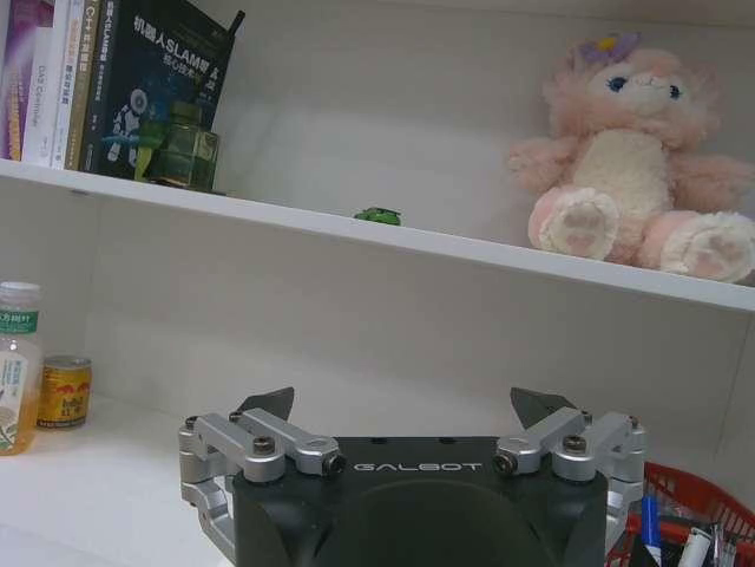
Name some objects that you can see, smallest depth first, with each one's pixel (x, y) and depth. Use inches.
1. blue marker: [650, 523]; 16.4 in
2. pink plush toy: [619, 178]; 18.5 in
3. small green toy: [374, 214]; 20.7 in
4. book: [91, 18]; 21.2 in
5. book: [61, 131]; 21.8 in
6. book: [53, 73]; 21.8 in
7. red plastic basket: [701, 496]; 22.3 in
8. book: [34, 151]; 22.4 in
9. book: [151, 56]; 23.2 in
10. green glass bottle: [178, 152]; 23.3 in
11. yellow drink can: [66, 380]; 24.5 in

